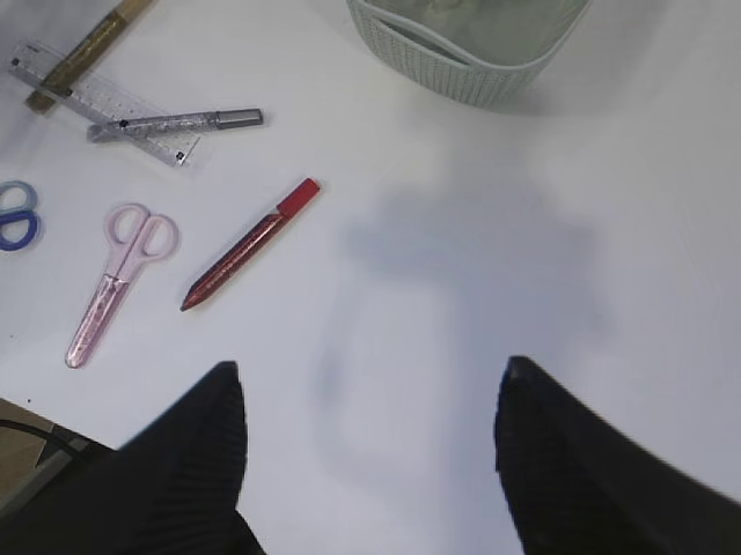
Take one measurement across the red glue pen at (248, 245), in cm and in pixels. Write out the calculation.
Actual span ≈ 13.1 cm
Endpoints: (181, 309), (317, 181)
Apparent span = √((317 − 181)² + (309 − 181)²) = 187 px
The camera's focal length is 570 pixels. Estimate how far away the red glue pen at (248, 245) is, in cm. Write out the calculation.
Distance = focal length × actual span / apparent span = 570 × 13.1 / 187 = 39.9 cm
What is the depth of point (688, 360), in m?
0.39
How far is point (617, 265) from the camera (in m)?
0.40
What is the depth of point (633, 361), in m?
0.39
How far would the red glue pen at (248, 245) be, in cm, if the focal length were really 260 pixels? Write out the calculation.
Distance = focal length × actual span / apparent span = 260 × 13.1 / 187 = 18.2 cm
